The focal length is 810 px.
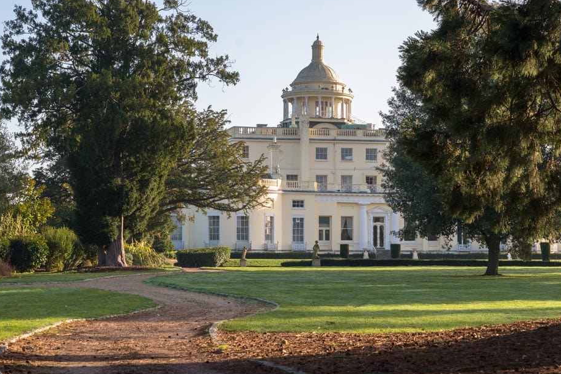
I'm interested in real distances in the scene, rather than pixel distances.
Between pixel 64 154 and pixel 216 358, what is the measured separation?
26.9 metres

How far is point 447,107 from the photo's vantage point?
10.9 metres

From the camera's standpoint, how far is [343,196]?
206ft

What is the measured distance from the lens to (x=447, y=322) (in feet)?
43.2

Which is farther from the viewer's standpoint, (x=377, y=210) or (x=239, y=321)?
(x=377, y=210)

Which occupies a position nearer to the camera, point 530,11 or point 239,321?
point 530,11

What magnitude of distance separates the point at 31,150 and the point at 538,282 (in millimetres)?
21259

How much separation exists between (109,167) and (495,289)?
17.8 meters

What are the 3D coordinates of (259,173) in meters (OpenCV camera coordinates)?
(-1.05, -0.69, 40.62)

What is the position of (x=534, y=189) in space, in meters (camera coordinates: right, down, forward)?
(3.61, 0.03, 11.41)

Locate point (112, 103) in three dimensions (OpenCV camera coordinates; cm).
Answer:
(-678, -338, 3301)

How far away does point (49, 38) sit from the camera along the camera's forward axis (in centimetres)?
3326

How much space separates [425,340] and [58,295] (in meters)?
11.7

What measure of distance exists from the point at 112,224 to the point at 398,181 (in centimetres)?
1242

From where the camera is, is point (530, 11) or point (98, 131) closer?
point (530, 11)

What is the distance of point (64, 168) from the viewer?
1770 inches

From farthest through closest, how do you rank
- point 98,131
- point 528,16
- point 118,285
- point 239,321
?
1. point 98,131
2. point 118,285
3. point 239,321
4. point 528,16

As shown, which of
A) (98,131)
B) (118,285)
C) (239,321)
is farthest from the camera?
(98,131)

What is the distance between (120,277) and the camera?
29681 millimetres

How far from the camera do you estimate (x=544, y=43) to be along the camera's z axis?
30.7 ft

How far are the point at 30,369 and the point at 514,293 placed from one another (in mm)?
14648

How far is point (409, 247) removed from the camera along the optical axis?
207 feet

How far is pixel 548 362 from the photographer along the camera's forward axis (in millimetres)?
8079
